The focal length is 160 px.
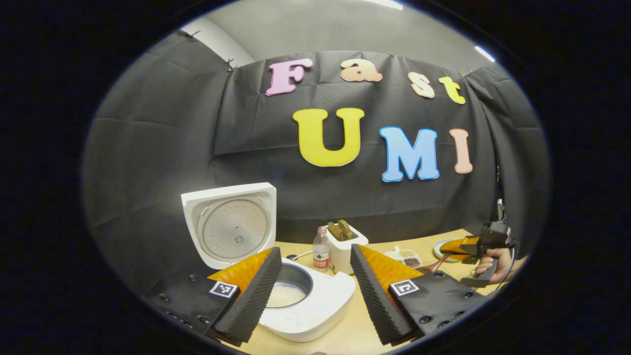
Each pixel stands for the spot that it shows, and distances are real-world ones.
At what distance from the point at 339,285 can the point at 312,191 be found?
0.551 meters

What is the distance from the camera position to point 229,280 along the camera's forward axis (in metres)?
0.074

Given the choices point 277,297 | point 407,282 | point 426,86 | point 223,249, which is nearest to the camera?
point 407,282

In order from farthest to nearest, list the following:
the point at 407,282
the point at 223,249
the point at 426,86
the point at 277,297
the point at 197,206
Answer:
the point at 426,86, the point at 277,297, the point at 223,249, the point at 197,206, the point at 407,282

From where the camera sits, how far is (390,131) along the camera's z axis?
0.722 metres

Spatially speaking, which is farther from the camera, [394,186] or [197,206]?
[394,186]

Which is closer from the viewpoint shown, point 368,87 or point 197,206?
point 197,206

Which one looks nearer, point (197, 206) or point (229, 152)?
point (197, 206)

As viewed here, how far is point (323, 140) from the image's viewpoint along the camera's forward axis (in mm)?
770

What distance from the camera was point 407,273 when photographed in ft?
0.251

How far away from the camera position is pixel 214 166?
2.663ft

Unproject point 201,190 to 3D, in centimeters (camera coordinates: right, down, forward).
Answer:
(-63.4, 6.0, 71.4)

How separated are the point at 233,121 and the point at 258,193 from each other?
0.678 meters

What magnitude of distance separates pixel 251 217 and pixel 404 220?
78.4 cm

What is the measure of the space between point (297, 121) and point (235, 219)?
623 millimetres

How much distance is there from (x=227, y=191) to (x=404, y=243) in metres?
0.903

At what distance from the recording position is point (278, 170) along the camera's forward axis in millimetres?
798

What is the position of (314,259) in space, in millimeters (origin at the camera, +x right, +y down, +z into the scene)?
(-3, 378, 592)

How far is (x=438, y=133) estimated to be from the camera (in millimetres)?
681

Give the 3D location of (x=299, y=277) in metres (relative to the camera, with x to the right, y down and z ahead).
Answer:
(-0.048, 0.354, 0.417)

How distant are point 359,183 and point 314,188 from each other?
0.227 metres

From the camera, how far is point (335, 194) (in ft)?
2.582

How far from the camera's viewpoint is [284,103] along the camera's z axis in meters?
0.768
